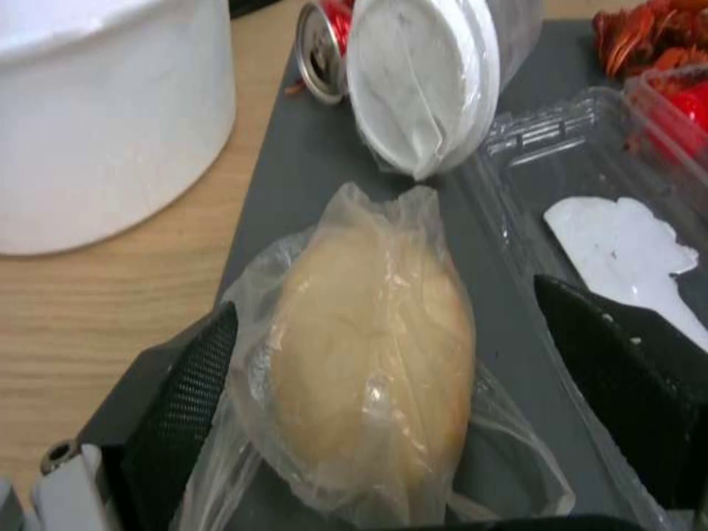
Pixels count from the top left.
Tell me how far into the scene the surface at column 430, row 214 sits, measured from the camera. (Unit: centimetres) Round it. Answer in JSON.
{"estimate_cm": 15}

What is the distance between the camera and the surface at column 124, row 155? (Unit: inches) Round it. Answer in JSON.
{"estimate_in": 7}

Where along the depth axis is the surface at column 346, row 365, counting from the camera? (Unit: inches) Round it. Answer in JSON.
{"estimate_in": 4}

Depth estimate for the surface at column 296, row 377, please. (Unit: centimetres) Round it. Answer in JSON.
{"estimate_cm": 12}

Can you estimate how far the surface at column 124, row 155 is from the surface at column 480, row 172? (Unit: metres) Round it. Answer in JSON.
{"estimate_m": 0.20}

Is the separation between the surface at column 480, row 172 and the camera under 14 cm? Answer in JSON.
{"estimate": false}

